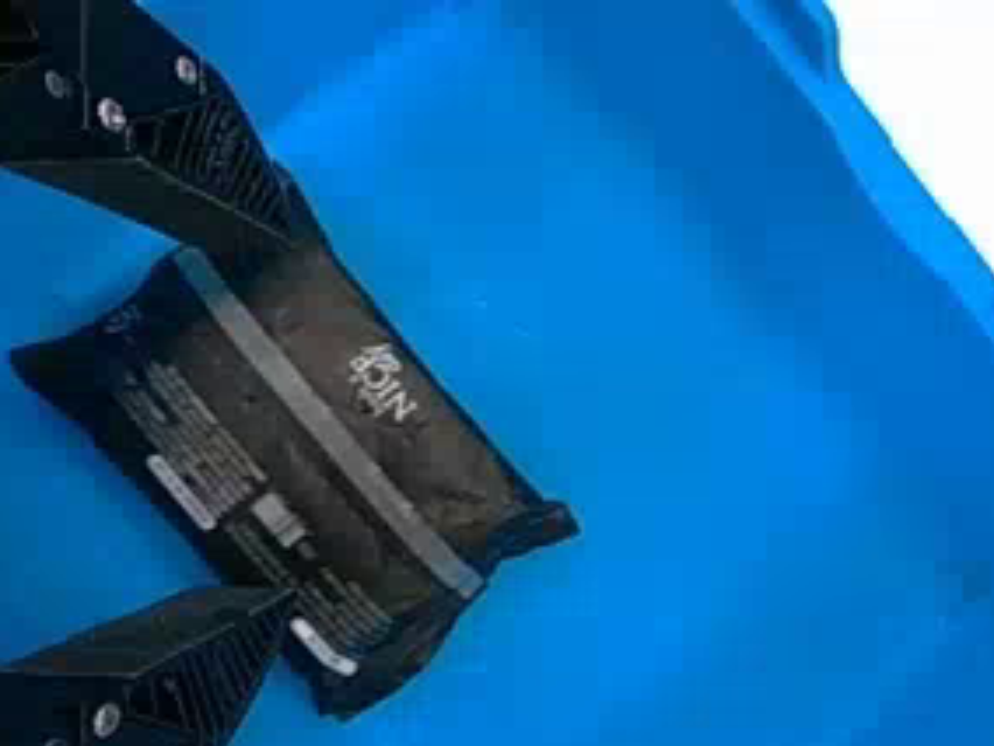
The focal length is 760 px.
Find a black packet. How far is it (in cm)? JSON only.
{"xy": [243, 387], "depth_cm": 20.2}
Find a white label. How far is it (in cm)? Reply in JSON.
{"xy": [155, 464], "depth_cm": 20.3}
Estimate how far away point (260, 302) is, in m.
0.203
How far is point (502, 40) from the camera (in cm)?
24.6
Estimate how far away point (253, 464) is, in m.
0.203
